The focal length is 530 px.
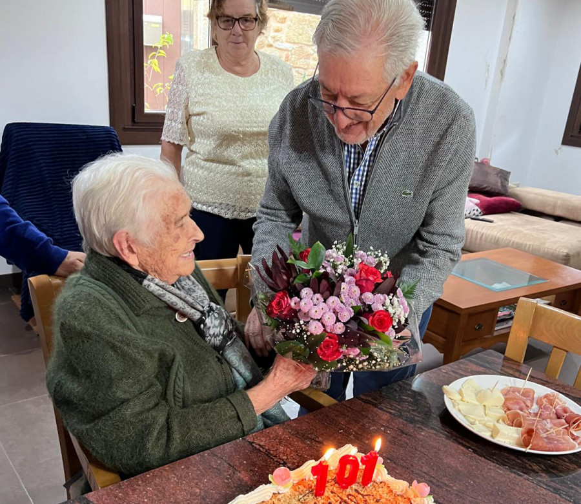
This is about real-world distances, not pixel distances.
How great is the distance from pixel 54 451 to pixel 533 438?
6.12 feet

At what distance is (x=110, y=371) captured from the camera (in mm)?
1046

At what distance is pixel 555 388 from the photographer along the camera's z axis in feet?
4.48

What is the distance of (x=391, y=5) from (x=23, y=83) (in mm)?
2886

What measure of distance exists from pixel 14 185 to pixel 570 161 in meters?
5.57

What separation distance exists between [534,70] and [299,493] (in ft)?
20.0

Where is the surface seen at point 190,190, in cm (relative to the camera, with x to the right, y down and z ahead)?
(-44, -27, 231)

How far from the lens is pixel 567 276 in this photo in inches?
135

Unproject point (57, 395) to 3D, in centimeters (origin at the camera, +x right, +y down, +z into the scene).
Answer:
(-49, 30, 111)

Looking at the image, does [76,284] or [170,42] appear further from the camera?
[170,42]

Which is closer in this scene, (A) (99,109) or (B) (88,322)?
(B) (88,322)

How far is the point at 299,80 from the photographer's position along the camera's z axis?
455 centimetres

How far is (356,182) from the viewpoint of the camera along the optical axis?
4.82 ft

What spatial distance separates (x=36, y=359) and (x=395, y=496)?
2.42 metres

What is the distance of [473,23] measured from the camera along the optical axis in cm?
532

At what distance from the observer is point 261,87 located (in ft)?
7.52

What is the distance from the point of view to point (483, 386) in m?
1.32

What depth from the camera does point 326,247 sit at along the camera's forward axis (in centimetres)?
160

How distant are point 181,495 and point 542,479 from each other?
691mm

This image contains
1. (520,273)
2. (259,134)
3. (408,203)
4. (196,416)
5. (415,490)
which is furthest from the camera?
(520,273)

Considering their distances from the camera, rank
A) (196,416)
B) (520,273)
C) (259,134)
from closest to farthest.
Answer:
1. (196,416)
2. (259,134)
3. (520,273)

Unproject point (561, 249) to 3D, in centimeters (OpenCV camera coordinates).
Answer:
(206, -2, 405)

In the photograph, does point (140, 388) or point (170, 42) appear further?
point (170, 42)
